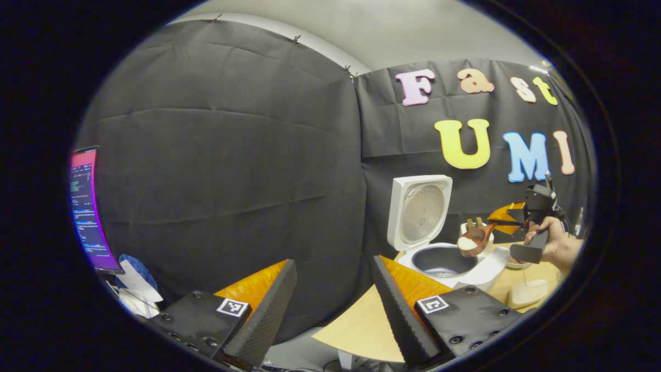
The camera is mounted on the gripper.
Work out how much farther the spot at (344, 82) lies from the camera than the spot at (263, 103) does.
Around 55.4 centimeters, I think.

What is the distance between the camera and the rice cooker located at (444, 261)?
Approximately 50.9 centimeters.

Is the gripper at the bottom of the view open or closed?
It's open.

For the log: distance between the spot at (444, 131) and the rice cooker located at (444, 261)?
About 83.1 centimeters.

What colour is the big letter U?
The letter U is yellow.

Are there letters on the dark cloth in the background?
Yes, there are colourful letters on the dark cloth.

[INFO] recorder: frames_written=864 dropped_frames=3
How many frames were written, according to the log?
864 frames

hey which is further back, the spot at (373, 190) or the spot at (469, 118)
The spot at (373, 190).

